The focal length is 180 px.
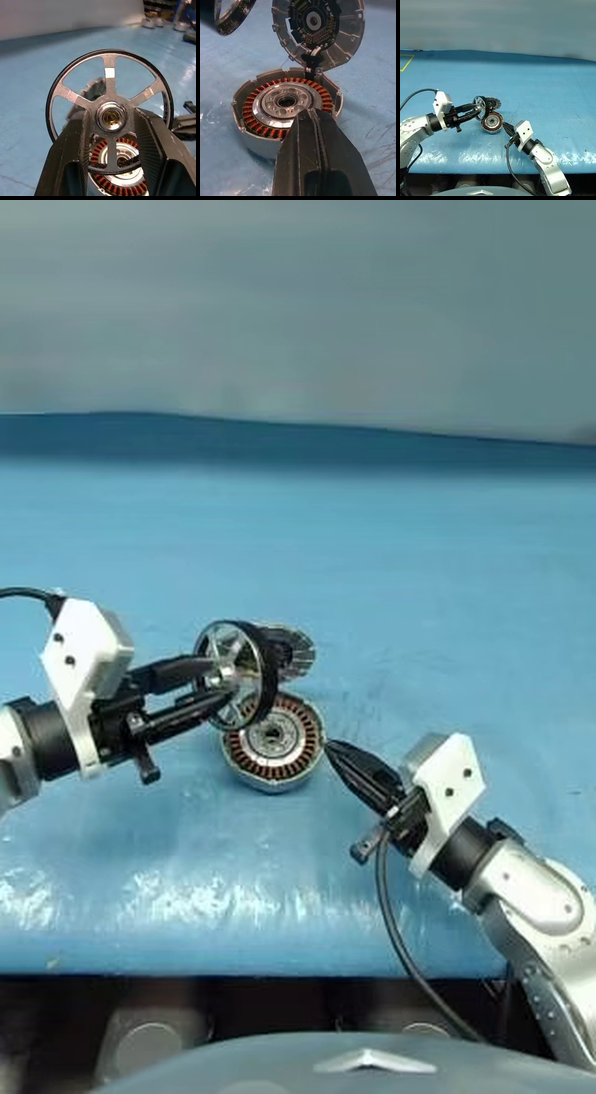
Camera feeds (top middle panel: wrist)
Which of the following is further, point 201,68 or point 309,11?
point 201,68

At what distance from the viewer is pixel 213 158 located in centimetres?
15.5

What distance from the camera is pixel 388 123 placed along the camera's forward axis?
6.90 inches

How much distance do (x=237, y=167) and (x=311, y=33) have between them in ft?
0.447

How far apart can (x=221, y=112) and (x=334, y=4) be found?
15.5cm

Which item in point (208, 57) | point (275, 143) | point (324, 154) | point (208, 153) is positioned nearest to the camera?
point (324, 154)

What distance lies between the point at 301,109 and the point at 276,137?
3.2 centimetres

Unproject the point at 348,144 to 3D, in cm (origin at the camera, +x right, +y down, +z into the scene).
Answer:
(1.9, 1.8, 7.1)

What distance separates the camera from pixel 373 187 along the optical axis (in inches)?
2.28

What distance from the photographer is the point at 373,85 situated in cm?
21.9

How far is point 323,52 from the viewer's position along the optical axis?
172mm

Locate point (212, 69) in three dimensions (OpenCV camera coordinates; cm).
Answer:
(-13.0, -4.3, 27.0)

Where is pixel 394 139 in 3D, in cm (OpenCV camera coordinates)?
(8.3, 3.6, 16.2)

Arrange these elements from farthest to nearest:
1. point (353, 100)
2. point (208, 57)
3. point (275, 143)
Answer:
point (208, 57) → point (353, 100) → point (275, 143)

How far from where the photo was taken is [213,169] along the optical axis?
0.147 m

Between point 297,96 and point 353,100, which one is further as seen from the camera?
point 353,100

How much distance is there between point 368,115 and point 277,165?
5.60 inches

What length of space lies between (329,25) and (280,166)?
130 millimetres

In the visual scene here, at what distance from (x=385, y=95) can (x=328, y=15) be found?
0.366 ft

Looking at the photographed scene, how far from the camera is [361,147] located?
0.515 ft

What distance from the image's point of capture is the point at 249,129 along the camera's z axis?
147 millimetres

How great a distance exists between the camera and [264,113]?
0.506 ft

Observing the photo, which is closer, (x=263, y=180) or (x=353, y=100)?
(x=263, y=180)
